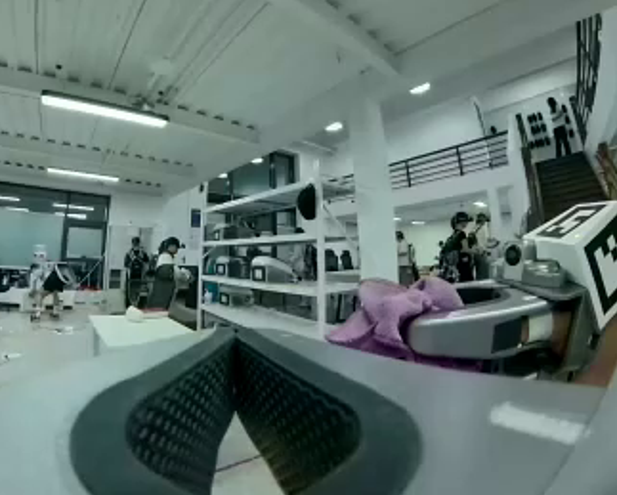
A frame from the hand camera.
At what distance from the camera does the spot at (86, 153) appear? 141.3 in
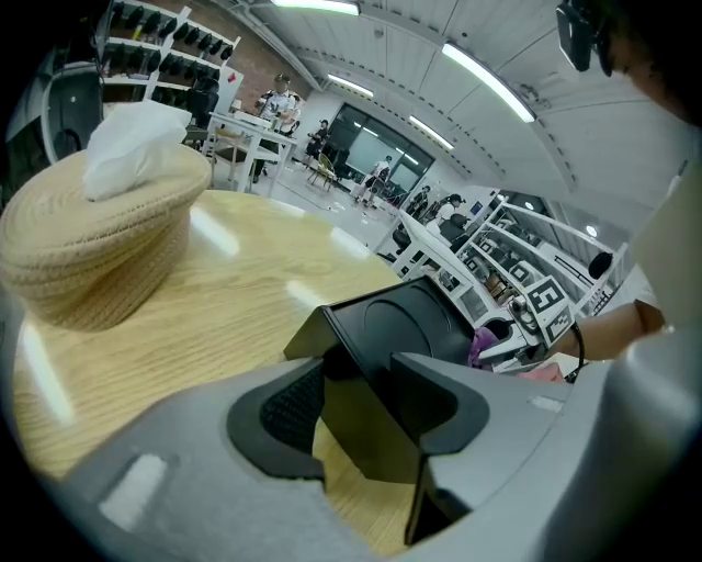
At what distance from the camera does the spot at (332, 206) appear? 120.7 in
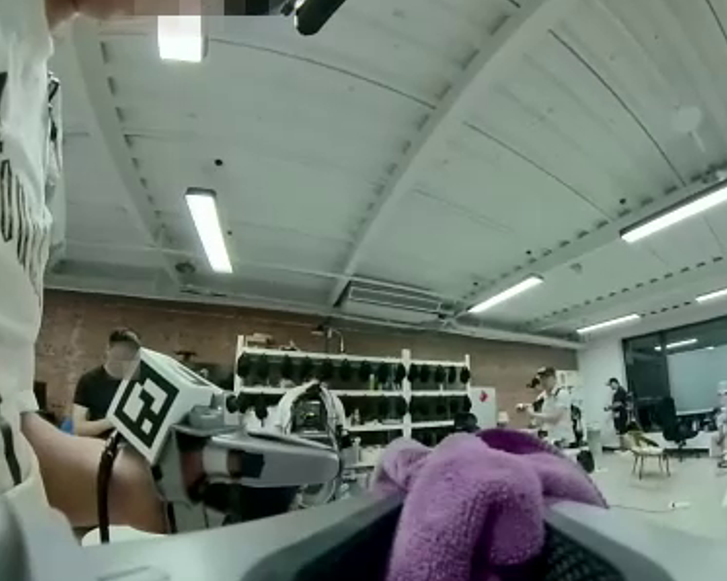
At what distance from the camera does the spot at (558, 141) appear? 65.2 in
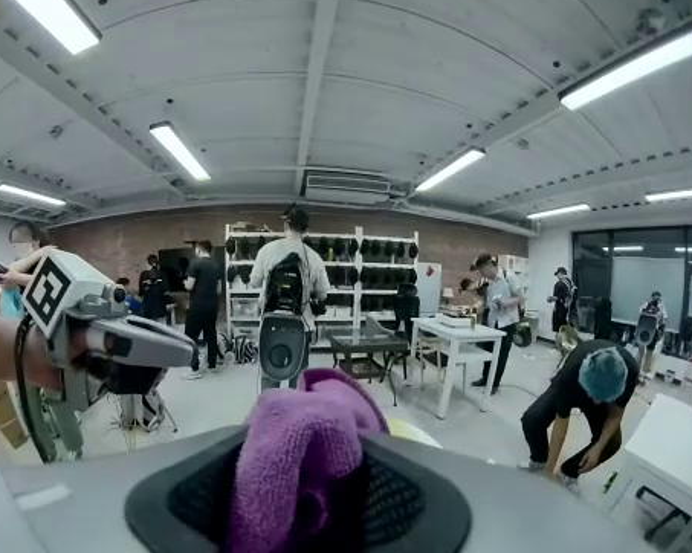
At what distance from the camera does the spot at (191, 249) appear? 131.0 in
